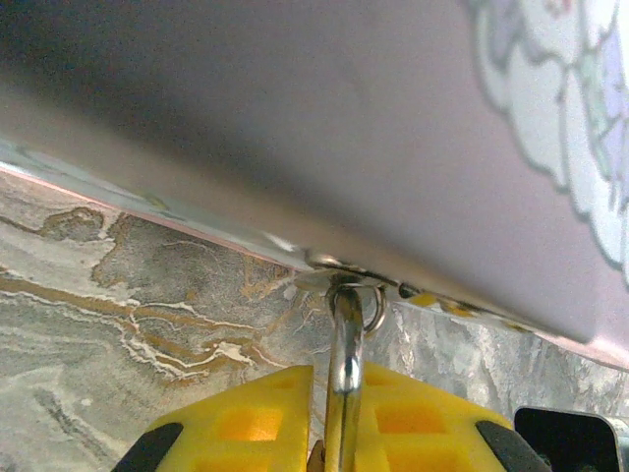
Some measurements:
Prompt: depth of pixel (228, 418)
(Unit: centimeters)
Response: 6.5 centimeters

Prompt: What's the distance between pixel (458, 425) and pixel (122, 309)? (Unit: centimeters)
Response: 6.7 centimeters

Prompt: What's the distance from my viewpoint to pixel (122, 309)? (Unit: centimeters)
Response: 7.9 centimeters

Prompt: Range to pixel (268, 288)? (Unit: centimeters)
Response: 10.2 centimeters

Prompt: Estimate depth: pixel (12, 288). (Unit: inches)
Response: 2.6 inches

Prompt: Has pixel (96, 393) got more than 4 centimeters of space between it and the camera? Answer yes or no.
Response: yes

